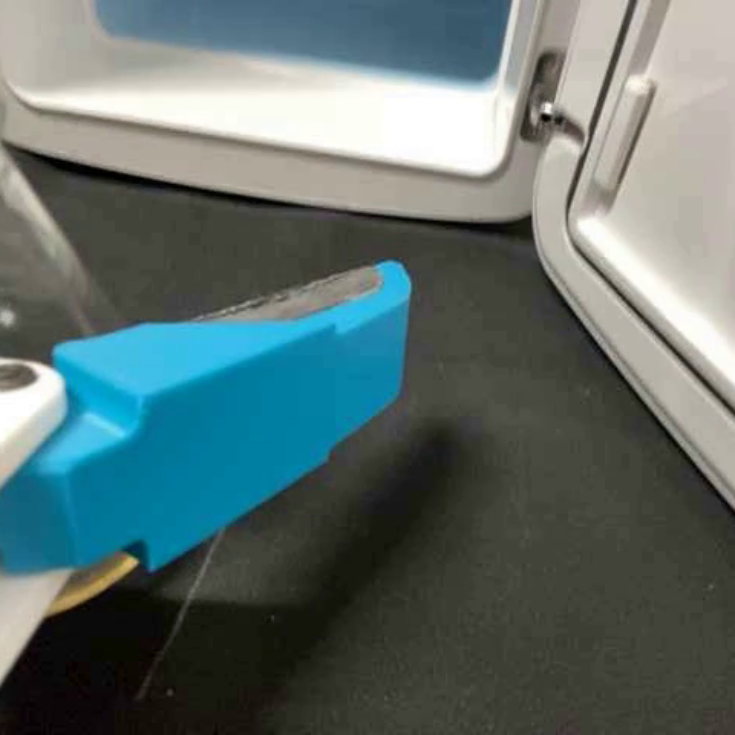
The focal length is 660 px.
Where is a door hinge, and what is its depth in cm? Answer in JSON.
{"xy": [547, 118], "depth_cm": 25.2}
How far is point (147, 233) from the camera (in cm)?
27.3
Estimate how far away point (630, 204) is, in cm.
22.4
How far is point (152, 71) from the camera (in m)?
0.319
